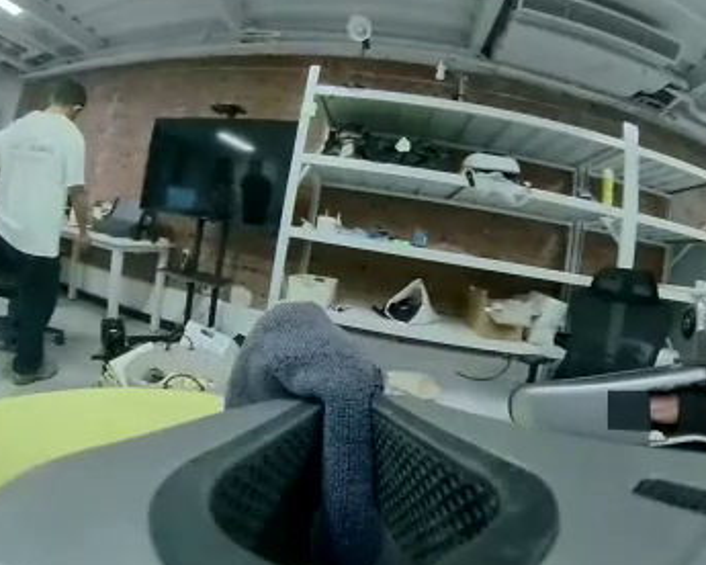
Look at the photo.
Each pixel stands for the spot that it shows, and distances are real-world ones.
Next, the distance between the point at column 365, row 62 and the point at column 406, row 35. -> 1.8 feet
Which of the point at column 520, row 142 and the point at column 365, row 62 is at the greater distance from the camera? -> The point at column 365, row 62
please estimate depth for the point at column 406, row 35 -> 7.7 feet
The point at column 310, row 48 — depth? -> 7.3 feet
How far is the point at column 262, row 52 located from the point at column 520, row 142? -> 7.6 feet
